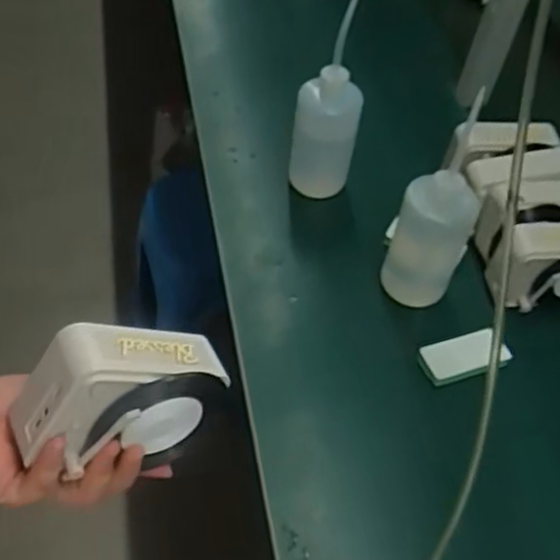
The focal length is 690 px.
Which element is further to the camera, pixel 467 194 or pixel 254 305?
pixel 254 305

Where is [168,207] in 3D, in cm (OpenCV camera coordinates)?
(-20.8, -13.5, 126.4)

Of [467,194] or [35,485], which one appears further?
[467,194]

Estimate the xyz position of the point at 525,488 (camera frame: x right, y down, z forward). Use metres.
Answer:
(0.244, 0.207, 0.707)

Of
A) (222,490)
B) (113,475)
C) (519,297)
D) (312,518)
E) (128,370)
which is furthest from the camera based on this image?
(519,297)

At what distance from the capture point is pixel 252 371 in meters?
0.719

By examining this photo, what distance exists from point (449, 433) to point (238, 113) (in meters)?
0.508

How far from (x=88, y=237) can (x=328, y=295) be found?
0.984 m

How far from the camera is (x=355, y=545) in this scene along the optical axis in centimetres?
62.5

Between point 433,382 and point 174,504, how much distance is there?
29.3cm

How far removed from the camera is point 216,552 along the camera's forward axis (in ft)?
2.254

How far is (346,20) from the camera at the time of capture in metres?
0.730

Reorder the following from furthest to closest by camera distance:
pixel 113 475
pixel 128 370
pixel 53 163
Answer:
pixel 53 163 → pixel 113 475 → pixel 128 370

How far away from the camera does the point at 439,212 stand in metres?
0.691

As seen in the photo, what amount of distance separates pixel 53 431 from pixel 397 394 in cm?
39.5

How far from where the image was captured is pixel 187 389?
454 millimetres

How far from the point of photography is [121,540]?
687 millimetres

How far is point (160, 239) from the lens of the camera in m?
1.278

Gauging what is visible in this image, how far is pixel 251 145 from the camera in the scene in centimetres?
92.8

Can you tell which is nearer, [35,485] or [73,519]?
[35,485]

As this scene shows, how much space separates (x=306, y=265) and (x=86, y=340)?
433 mm

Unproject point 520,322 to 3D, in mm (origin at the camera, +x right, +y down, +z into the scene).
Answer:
(263, 46, 775)

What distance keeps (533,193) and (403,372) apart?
0.792ft
